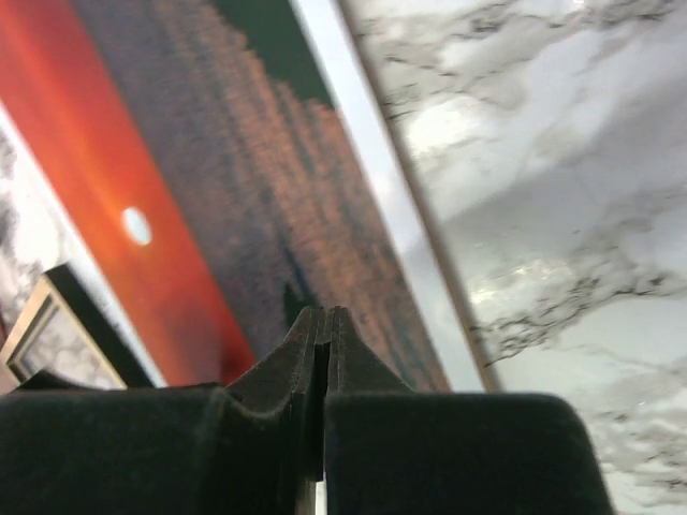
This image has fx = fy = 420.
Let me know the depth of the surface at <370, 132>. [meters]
0.164 m
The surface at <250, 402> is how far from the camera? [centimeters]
6.9 cm
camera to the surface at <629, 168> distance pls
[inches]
5.0 in
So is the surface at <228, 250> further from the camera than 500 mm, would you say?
no
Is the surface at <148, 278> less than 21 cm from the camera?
no
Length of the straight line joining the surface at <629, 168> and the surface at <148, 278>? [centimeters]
29.1 cm
